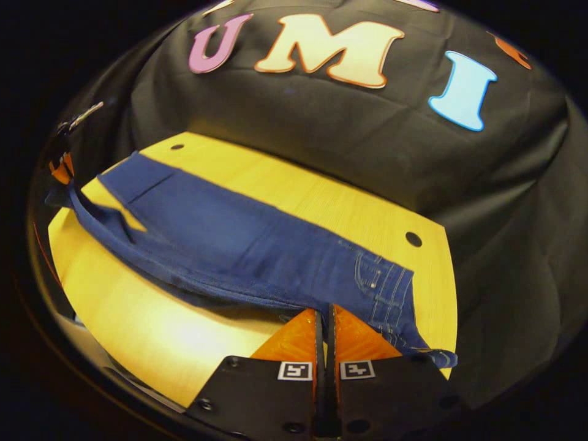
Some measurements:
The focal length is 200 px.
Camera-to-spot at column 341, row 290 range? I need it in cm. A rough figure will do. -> 31 centimeters.
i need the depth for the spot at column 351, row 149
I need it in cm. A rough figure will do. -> 48 centimeters.
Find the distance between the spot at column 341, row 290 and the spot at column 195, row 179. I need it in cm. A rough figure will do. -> 44 centimeters.
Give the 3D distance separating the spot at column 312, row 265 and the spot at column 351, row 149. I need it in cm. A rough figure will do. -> 36 centimeters.
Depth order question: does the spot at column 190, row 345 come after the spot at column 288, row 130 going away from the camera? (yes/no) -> No.
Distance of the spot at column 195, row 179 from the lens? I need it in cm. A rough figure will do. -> 45 centimeters.
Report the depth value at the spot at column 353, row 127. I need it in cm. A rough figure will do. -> 43 centimeters.
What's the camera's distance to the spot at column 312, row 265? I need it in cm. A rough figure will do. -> 34 centimeters.
